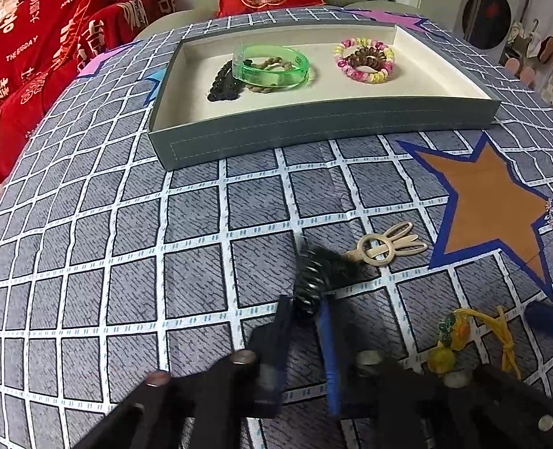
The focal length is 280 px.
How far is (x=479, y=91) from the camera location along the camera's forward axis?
0.643 feet

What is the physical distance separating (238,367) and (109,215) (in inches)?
5.84

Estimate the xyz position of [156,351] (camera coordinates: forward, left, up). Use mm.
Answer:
(119, 61, -62)

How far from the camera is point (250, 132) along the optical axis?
174mm

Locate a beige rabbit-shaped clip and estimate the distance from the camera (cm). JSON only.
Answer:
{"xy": [389, 244], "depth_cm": 13.9}

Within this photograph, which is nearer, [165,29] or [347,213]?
[347,213]

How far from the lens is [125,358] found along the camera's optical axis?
0.118m

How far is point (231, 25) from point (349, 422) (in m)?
0.542

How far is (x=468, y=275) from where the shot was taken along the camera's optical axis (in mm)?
127

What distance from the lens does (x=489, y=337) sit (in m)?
0.105

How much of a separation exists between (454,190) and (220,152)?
0.532 feet

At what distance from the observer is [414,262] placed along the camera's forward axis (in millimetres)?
135

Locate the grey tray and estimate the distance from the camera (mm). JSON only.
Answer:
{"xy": [327, 126], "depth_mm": 180}

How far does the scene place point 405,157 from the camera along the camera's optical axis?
18.0cm

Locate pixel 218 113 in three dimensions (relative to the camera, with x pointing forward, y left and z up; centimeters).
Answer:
(21.8, 5.0, 9.3)

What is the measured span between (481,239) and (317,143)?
0.128 meters

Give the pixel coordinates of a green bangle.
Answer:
[271,65]

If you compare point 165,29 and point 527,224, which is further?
point 165,29

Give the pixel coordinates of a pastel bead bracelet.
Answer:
[364, 60]

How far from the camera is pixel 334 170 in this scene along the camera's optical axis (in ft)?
0.572

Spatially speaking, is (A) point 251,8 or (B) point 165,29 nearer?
(B) point 165,29
